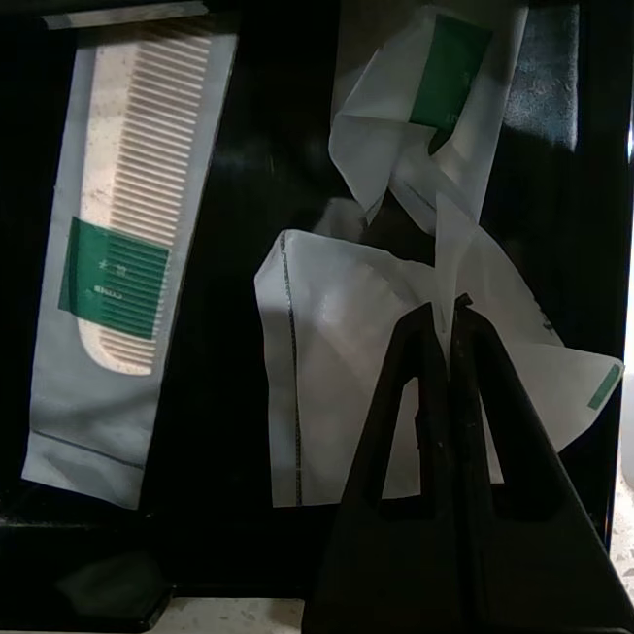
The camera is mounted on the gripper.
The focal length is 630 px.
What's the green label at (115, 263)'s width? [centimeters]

2.7cm

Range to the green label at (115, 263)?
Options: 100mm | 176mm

176mm

